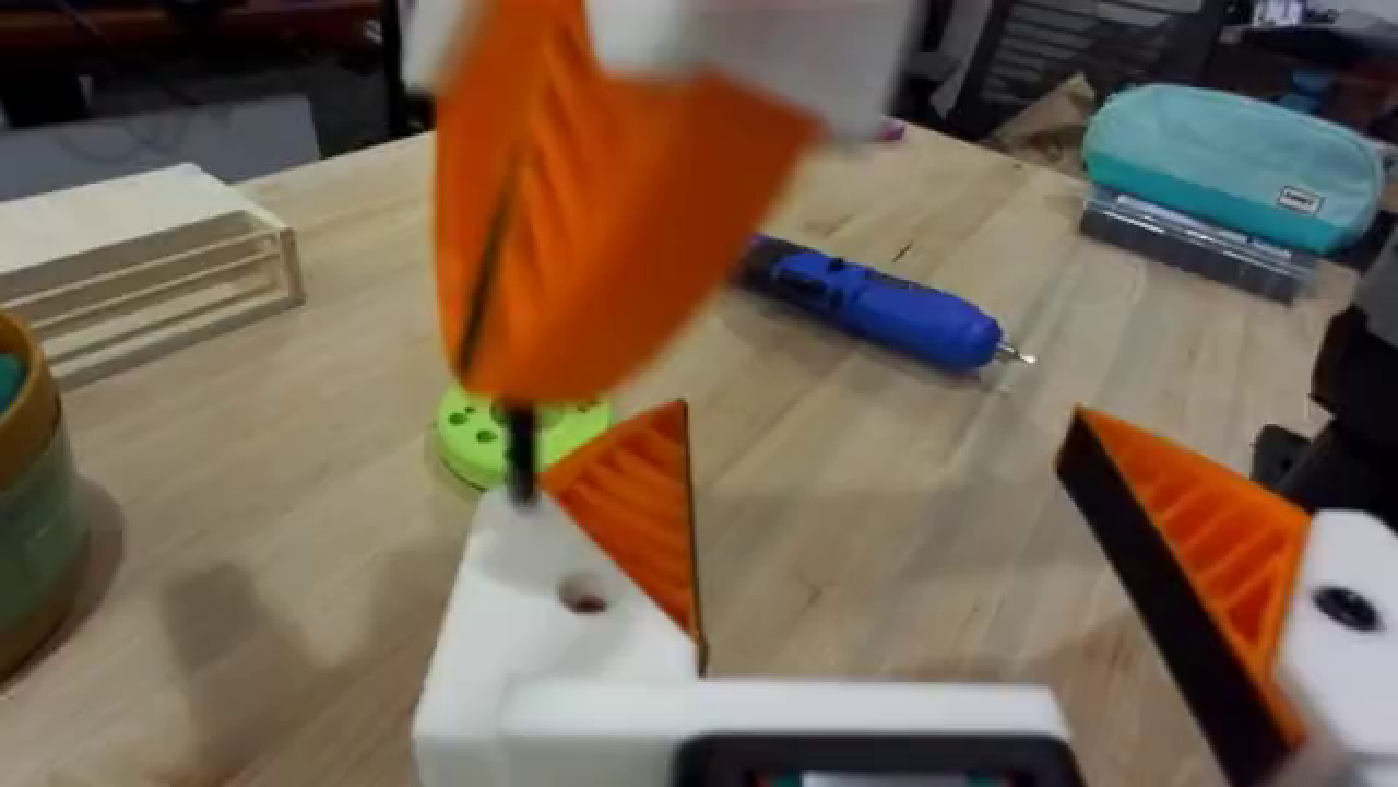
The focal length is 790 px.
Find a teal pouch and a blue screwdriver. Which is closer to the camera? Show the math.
Teal pouch: pixel (1206, 151), depth ≈ 72.4 cm
Blue screwdriver: pixel (896, 313), depth ≈ 51.4 cm
Compare the depths: 51.4 < 72.4
Answer: blue screwdriver
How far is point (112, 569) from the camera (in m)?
0.323
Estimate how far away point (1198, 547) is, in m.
0.129
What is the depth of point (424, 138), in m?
0.714
